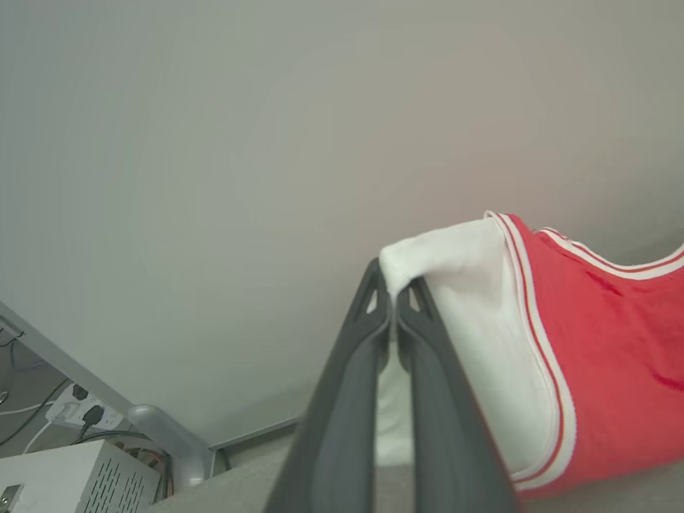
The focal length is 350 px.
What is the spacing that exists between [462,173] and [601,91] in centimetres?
16.7

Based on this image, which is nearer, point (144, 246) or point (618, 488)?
point (618, 488)

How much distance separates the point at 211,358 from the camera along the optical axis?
0.46m

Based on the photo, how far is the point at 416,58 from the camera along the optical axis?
0.28m

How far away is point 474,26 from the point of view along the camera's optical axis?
27.6 centimetres

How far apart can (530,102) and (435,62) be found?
0.368 feet

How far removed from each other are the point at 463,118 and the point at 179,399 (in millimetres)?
507

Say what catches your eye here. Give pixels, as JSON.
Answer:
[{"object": "white sleeve", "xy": [464, 284]}]

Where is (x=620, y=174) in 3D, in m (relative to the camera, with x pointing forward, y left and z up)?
(0.395, -0.350, 0.104)

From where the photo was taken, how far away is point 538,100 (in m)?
0.32

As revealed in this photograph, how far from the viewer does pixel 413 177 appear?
0.35 metres

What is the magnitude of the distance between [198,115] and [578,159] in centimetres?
39.9

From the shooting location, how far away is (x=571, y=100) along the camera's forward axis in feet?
1.07

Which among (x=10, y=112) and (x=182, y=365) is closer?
(x=10, y=112)

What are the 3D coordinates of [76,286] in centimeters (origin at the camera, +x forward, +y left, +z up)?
(36.7, 26.3, -3.0)

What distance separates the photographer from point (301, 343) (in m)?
0.47

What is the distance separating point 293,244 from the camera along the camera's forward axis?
0.38 metres

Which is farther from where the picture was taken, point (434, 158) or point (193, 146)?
point (434, 158)
